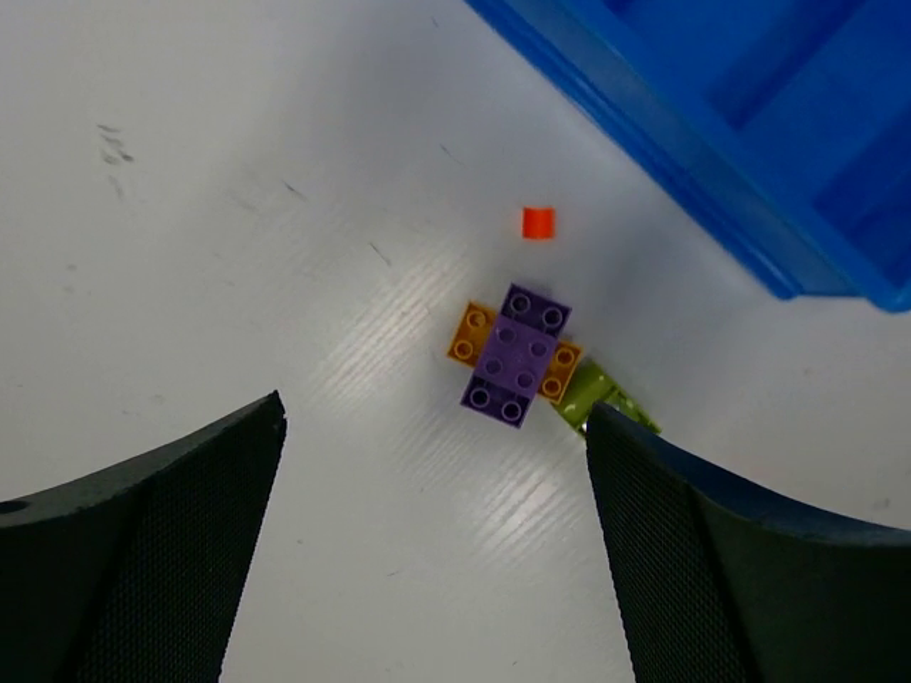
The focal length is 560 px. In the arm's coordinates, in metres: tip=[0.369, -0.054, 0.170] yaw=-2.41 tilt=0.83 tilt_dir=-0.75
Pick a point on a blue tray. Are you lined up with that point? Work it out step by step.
Blue tray: at (763, 107)
Going straight down, the gripper lands at: (470, 364)
Offset right in the picture ≈ 0.144 m
Offset up in the picture ≈ 0.132 m
Picture right, in the arm's axes = (cos(yaw), sin(yaw)) = (cos(-2.41), sin(-2.41)) = (-0.744, -0.668)
Picture up, in the arm's axes = (-sin(yaw), cos(yaw)) = (0.668, -0.744)
Move = offset right × picture right + offset up × picture up = 0.144 × (-0.744, -0.668) + 0.132 × (0.668, -0.744) = (-0.019, -0.194) m
Target = tip + move = (0.369, -0.054) + (-0.019, -0.194) = (0.350, -0.248) m
Distance to move = √((-0.019)² + (-0.194)²) = 0.195 m
Lined up (within 0.02 m)? 0.195 ≥ 0.02, so no
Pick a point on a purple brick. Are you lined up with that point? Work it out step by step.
Purple brick: at (517, 355)
Going straight down, the gripper lands at: (470, 364)
Offset right in the picture ≈ 0.024 m
Offset up in the picture ≈ 0.007 m
Picture right, in the arm's axes = (cos(yaw), sin(yaw)) = (cos(-2.41), sin(-2.41)) = (-0.744, -0.668)
Picture up, in the arm's axes = (-sin(yaw), cos(yaw)) = (0.668, -0.744)
Move = offset right × picture right + offset up × picture up = 0.024 × (-0.744, -0.668) + 0.007 × (0.668, -0.744) = (-0.013, -0.021) m
Target = tip + move = (0.369, -0.054) + (-0.013, -0.021) = (0.356, -0.075) m
Distance to move = √((-0.013)² + (-0.021)²) = 0.025 m
Lined up (within 0.02 m)? 0.025 ≥ 0.02, so no
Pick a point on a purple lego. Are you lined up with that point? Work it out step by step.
Purple lego: at (527, 306)
Going straight down, the gripper lands at: (470, 364)
Offset right in the picture ≈ 0.028 m
Offset up in the picture ≈ 0.030 m
Picture right, in the arm's axes = (cos(yaw), sin(yaw)) = (cos(-2.41), sin(-2.41)) = (-0.744, -0.668)
Picture up, in the arm's axes = (-sin(yaw), cos(yaw)) = (0.668, -0.744)
Move = offset right × picture right + offset up × picture up = 0.028 × (-0.744, -0.668) + 0.030 × (0.668, -0.744) = (-0.001, -0.041) m
Target = tip + move = (0.369, -0.054) + (-0.001, -0.041) = (0.368, -0.095) m
Distance to move = √((-0.001)² + (-0.041)²) = 0.041 m
Lined up (within 0.02 m)? 0.041 ≥ 0.02, so no
